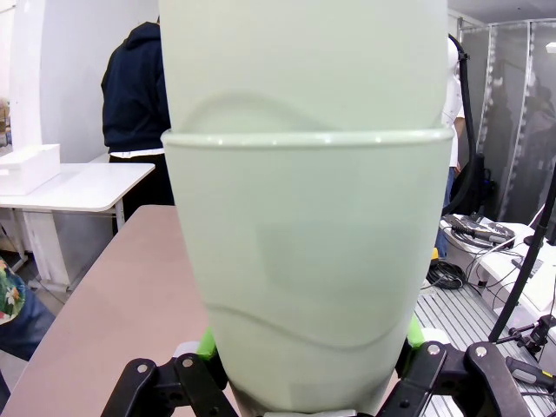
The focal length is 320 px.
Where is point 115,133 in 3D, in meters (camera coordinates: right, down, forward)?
(-0.852, -0.421, 1.437)

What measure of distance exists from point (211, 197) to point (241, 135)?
0.015 meters

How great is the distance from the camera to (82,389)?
1.119 ft

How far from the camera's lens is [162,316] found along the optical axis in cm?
52.4

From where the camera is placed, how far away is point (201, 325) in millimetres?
519

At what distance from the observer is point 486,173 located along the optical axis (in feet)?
9.585

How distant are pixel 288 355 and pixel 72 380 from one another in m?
0.462

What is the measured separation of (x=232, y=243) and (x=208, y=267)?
12 mm

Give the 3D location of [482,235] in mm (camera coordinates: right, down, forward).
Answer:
(762, 79, 1018)

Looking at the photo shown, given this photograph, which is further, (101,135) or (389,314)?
(101,135)

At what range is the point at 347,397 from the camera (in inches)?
3.59

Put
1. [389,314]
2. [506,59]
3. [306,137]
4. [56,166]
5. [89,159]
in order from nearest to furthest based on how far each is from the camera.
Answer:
[306,137] < [389,314] < [56,166] < [89,159] < [506,59]

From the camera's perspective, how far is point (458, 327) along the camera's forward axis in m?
0.734

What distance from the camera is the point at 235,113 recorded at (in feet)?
0.203

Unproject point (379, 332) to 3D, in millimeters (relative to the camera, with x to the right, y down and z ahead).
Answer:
(27, 33, 81)

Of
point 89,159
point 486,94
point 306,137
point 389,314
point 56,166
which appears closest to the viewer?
point 306,137

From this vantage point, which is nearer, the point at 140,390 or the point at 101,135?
the point at 140,390

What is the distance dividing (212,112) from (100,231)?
8.700 feet

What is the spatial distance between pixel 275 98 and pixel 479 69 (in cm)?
403.2

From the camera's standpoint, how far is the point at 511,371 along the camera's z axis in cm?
52.7

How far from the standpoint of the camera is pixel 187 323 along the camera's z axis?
20.41 inches

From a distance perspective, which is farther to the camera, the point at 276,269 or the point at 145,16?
the point at 145,16

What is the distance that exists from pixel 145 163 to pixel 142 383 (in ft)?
5.351
